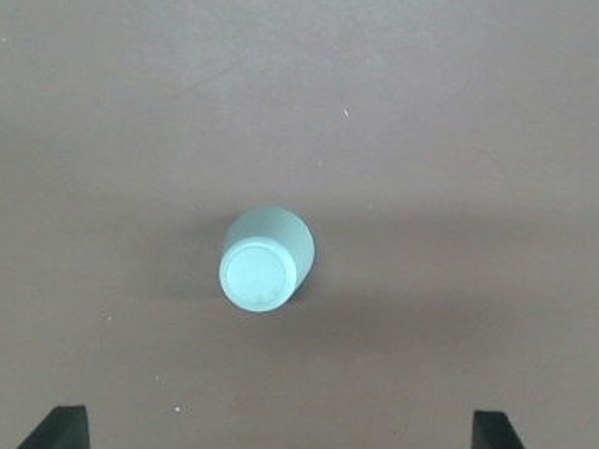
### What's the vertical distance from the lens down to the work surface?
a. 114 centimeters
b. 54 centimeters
b.

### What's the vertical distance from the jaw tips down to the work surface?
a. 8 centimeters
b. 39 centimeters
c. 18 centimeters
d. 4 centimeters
b.

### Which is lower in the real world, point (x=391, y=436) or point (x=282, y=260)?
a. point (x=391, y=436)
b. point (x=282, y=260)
a.

